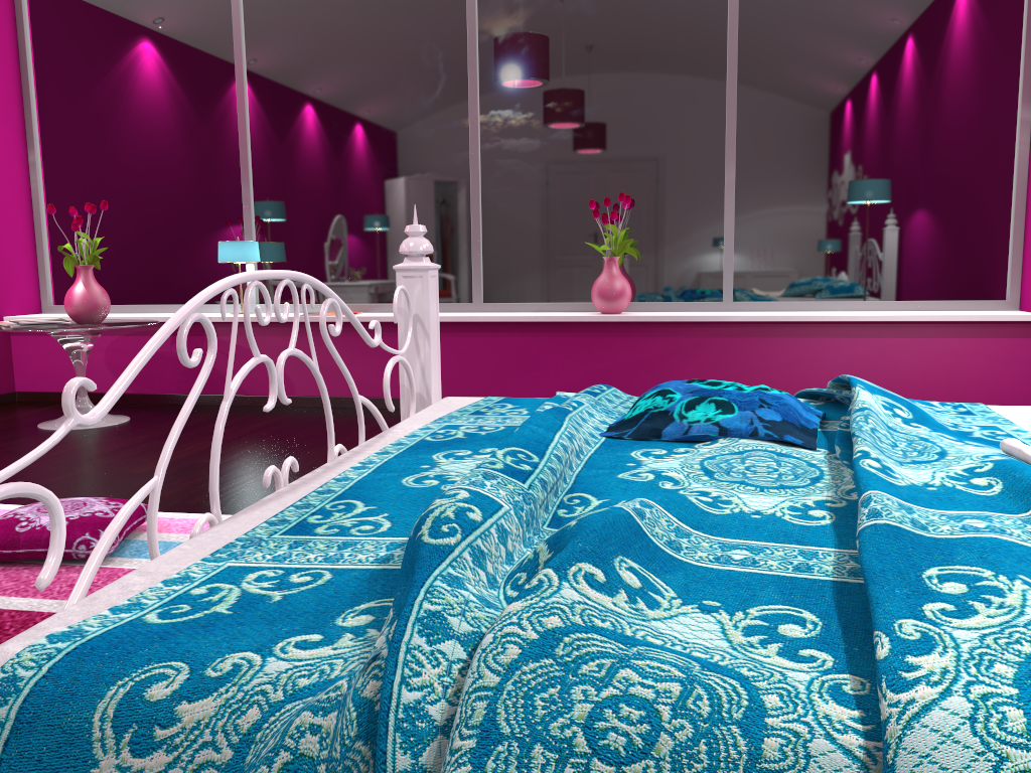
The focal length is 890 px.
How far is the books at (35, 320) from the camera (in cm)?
433.7
